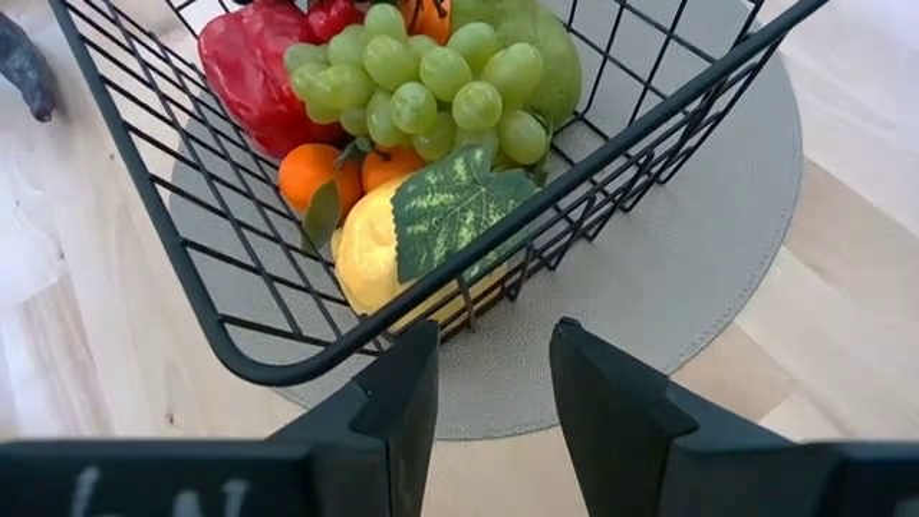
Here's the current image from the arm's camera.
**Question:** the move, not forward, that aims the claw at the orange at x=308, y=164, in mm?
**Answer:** left by 85, up by 17

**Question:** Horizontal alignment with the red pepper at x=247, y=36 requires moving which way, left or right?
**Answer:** left

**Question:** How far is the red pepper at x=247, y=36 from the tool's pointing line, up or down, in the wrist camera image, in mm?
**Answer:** up by 79

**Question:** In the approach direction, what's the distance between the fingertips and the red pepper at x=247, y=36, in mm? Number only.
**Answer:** 170

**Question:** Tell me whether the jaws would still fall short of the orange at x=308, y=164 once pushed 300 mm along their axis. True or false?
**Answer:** false

